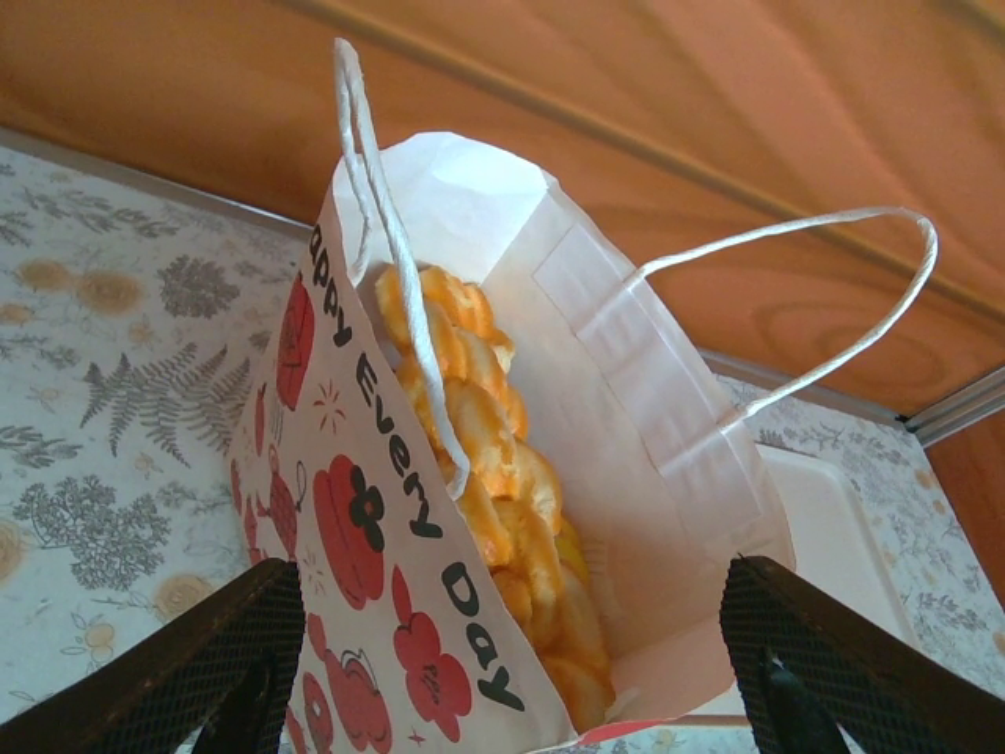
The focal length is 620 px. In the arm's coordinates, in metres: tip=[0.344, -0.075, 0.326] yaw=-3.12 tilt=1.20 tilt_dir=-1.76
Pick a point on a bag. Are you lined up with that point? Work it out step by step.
Bag: pixel (416, 655)
Where the gripper would land if lowered vertically: below the image
Offset right in the image ≈ 0.024 m
Offset up in the image ≈ 0.019 m
Image right, in the arm's axes = (cos(yaw), sin(yaw)) = (cos(-3.12), sin(-3.12)) = (-1.000, -0.022)
Image up, in the arm's axes = (-sin(yaw), cos(yaw)) = (0.022, -1.000)
Move = offset right × image right + offset up × image up = 0.024 × (-1.000, -0.022) + 0.019 × (0.022, -1.000) = (-0.024, -0.020) m
New position = tip + move = (0.344, -0.075) + (-0.024, -0.020) = (0.320, -0.095) m
Distance to move = √((-0.024)² + (-0.020)²) = 0.031 m
Lined up (within 0.02 m)? 0.031 ≥ 0.02, so no
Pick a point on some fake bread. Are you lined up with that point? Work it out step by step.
Fake bread: pixel (528, 542)
Where the gripper would land if lowered vertically: below the image
Offset right in the image ≈ 0.059 m
Offset up in the image ≈ 0.061 m
Image right, in the arm's axes = (cos(yaw), sin(yaw)) = (cos(-3.12), sin(-3.12)) = (-1.000, -0.022)
Image up, in the arm's axes = (-sin(yaw), cos(yaw)) = (0.022, -1.000)
Move = offset right × image right + offset up × image up = 0.059 × (-1.000, -0.022) + 0.061 × (0.022, -1.000) = (-0.058, -0.062) m
New position = tip + move = (0.344, -0.075) + (-0.058, -0.062) = (0.286, -0.137) m
Distance to move = √((-0.058)² + (-0.062)²) = 0.085 m
Lined up (within 0.02 m)? 0.085 ≥ 0.02, so no
